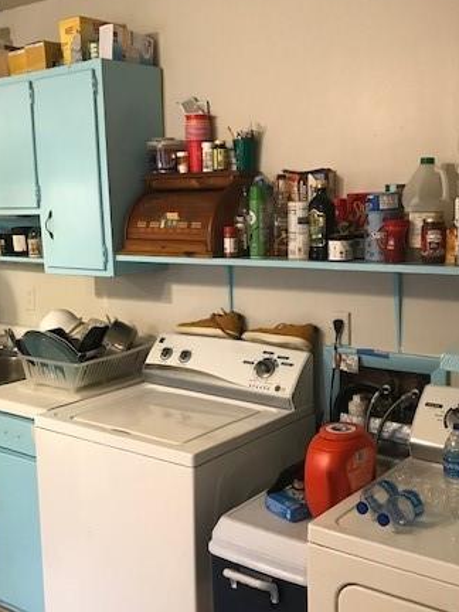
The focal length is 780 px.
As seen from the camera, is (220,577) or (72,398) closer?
(220,577)

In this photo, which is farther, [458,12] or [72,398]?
[72,398]

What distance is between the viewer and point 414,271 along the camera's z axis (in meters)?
2.12

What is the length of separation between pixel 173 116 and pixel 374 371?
1.23m

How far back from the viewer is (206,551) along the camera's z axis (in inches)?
85.6

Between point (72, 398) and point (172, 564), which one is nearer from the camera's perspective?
point (172, 564)

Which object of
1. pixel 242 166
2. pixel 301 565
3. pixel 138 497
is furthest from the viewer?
pixel 242 166

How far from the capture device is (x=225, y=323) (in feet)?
9.12

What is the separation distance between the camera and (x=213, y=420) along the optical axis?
2.44 metres

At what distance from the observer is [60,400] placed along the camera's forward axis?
2.73 metres

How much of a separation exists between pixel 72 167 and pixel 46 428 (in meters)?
0.96

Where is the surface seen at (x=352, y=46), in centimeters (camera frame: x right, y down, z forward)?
(39, -82, 246)

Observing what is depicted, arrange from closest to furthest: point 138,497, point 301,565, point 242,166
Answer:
point 301,565 < point 138,497 < point 242,166

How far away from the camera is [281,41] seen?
2.61m

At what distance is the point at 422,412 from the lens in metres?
2.16

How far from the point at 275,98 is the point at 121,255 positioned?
774mm

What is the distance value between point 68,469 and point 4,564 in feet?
2.45

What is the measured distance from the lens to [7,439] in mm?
2799

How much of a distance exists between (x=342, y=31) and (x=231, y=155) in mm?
547

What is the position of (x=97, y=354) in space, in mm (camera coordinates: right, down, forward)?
(-490, 181, 2876)

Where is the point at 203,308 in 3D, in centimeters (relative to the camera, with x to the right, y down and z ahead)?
(-10, 1, 297)

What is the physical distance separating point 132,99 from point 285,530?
1.66 metres

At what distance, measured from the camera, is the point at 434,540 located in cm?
166
